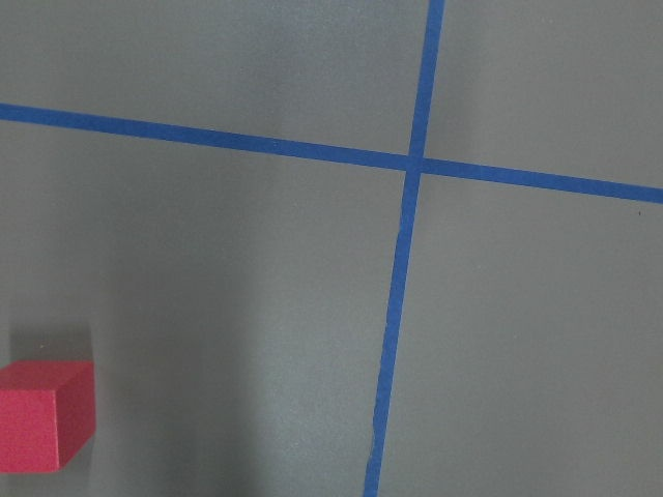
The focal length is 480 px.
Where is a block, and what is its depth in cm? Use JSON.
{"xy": [47, 396], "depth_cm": 26.8}
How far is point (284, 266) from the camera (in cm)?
32.3
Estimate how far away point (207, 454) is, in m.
0.330
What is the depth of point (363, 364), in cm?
33.3
